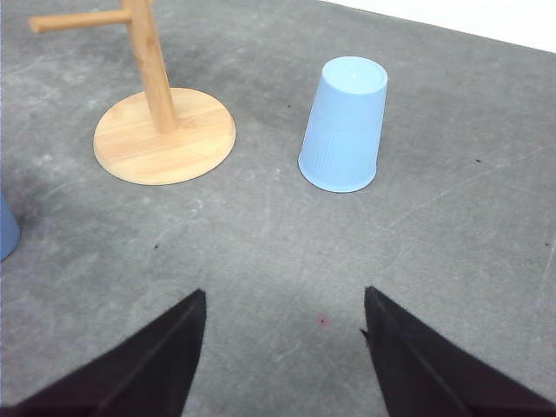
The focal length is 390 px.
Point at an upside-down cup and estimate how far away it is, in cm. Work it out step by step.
Position in the image: (345, 124)
Edges: (330, 191), (363, 58)
Size in the image = √((363 - 330)² + (191 - 58)²) = 137 px
Physical size ≈ 12.6 cm
Distance from the camera = focal length · physical size / size in the image = 390 · 12.6 / 137 = 35.9 cm
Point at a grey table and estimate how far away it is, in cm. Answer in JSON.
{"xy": [453, 261], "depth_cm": 35.1}
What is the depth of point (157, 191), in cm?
38.8
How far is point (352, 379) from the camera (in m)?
0.284
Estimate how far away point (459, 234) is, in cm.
36.9
